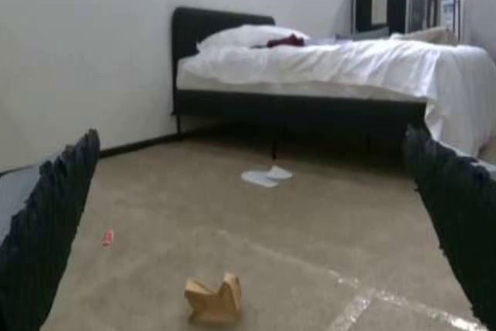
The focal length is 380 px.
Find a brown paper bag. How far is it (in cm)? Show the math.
Location: (213, 300)
Edges: (189, 305), (240, 297)
Size in the image = sqrt((240 - 189)^2 + (305 - 297)^2) = 52 px
True size ≈ 13.4 cm
Distance from the camera = focal length * true size / size in the image = 380 * 13.4 / 52 = 97.9 cm
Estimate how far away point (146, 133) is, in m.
2.92
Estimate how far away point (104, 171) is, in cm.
236.0
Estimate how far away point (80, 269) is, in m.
1.26
